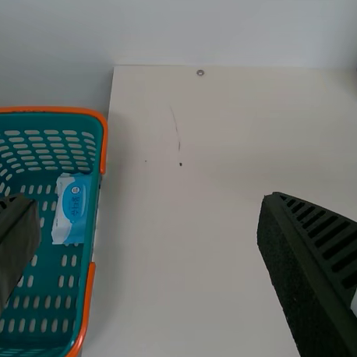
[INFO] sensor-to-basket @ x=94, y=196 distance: 407 mm
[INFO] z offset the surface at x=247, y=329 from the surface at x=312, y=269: 323 mm
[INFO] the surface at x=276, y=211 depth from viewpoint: 104 mm
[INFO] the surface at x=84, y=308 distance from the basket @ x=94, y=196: 138 mm
